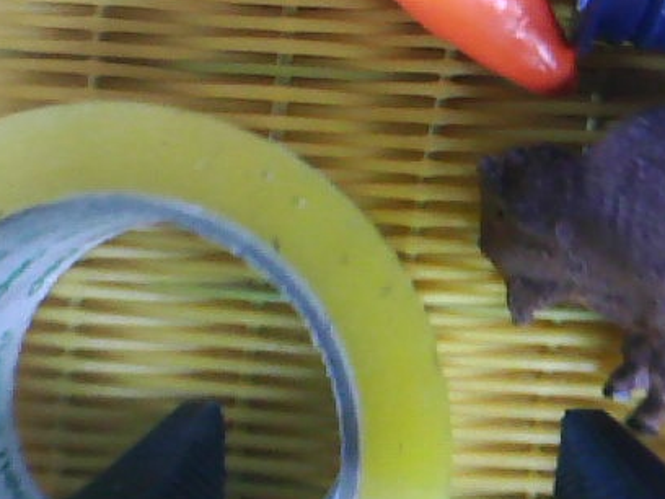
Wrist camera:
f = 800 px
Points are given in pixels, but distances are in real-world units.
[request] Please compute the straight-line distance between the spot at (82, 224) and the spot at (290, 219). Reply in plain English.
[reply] The spot at (290, 219) lies at a distance from the spot at (82, 224) of about 38 mm.
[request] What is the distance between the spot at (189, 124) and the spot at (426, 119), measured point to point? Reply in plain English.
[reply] The distance separating the spot at (189, 124) and the spot at (426, 119) is roughly 60 mm.
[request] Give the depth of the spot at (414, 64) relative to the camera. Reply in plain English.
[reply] The spot at (414, 64) lies at roughly 175 mm from the camera.
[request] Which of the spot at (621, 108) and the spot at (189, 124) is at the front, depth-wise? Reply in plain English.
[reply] Of the spot at (189, 124) and the spot at (621, 108), the one nearer the lens is the spot at (189, 124).
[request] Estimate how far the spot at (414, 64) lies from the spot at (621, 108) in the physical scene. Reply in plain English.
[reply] Taking depth into account, the spot at (621, 108) and the spot at (414, 64) are 45 mm apart.
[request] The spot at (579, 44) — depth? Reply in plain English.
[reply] Measured from the camera, the spot at (579, 44) is 157 mm away.
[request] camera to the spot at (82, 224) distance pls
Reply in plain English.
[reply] Measured from the camera, the spot at (82, 224) is 145 mm away.
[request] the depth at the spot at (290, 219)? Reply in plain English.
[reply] Measured from the camera, the spot at (290, 219) is 134 mm away.
